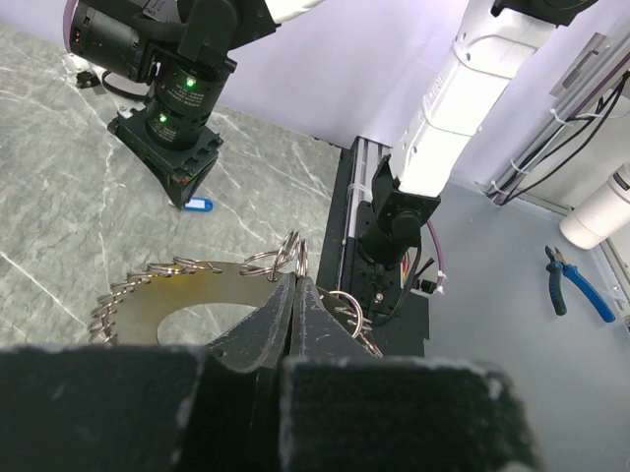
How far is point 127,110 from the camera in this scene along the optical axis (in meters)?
0.39

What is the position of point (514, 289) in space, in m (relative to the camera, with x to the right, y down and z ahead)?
(0.318, 0.081, 0.607)

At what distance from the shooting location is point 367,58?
646 millimetres

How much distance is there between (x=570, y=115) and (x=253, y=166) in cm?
52.7

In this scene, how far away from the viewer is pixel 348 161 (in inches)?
27.72

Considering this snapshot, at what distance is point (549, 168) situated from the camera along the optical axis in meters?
0.74

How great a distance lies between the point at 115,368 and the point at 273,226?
50.7 centimetres

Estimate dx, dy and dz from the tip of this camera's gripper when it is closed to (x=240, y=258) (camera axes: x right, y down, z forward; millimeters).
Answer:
(-86, 7, 337)

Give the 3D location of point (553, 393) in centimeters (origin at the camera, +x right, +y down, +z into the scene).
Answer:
(31.4, 20.4, 49.9)

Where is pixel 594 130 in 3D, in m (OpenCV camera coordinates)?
(0.488, -0.188, 0.663)

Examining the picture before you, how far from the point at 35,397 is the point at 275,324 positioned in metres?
0.07

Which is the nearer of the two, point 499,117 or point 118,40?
point 118,40

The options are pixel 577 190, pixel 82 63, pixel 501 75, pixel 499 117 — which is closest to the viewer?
pixel 501 75

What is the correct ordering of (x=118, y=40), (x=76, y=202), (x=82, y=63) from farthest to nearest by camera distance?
(x=76, y=202) → (x=82, y=63) → (x=118, y=40)

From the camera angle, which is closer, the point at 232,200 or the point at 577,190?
the point at 232,200

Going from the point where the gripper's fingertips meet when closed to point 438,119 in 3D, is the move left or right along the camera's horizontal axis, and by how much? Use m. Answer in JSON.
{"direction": "right", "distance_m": 0.127}

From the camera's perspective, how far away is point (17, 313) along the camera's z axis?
1.193 ft

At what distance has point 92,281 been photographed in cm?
40.6

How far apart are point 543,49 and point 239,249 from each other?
0.57 meters

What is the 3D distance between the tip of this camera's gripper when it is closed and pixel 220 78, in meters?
0.26

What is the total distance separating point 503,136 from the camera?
28.12 inches

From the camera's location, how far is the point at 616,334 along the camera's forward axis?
615mm

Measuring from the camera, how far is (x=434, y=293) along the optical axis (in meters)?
0.55

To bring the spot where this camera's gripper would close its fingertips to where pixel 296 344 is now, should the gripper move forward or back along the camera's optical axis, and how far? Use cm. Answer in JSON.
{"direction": "back", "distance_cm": 6.6}

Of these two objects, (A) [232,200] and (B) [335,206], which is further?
(B) [335,206]

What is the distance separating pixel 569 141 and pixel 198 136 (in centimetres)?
63.3

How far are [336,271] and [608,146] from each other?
63.8 cm
